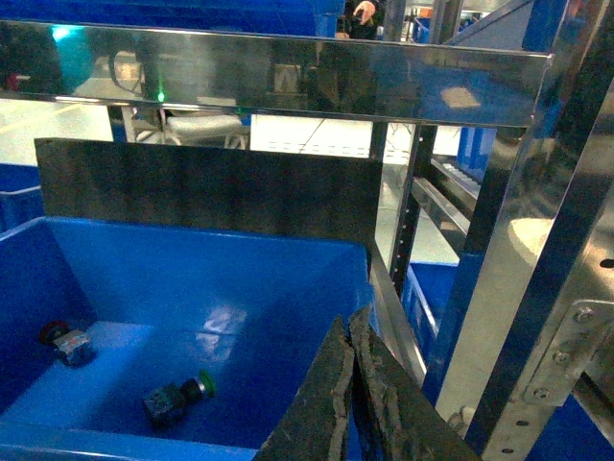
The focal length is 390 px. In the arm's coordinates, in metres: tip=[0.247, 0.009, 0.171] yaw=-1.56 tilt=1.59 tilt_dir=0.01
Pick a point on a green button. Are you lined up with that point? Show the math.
Green button: at (179, 397)
Spot straight below the gripper: below the picture
Gap right in the picture ~ -0.155 m
Gap up in the picture ~ 0.215 m
Picture right, in the arm's axes = (cos(yaw), sin(yaw)) = (cos(-1.56), sin(-1.56)) = (0.011, -1.000)
Picture up, in the arm's axes = (-sin(yaw), cos(yaw)) = (1.000, 0.011)
Move = gap right * picture right + gap up * picture up = -0.155 * (0.011, -1.000) + 0.215 * (1.000, 0.011) = (0.213, 0.157) m
Goal = tip + move = (0.247, 0.009) + (0.213, 0.157) = (0.460, 0.166) m
Distance to move = sqrt(0.213**2 + 0.157**2) = 0.265 m
Lined up (within 0.02 m)? 0.265 >= 0.02, so no
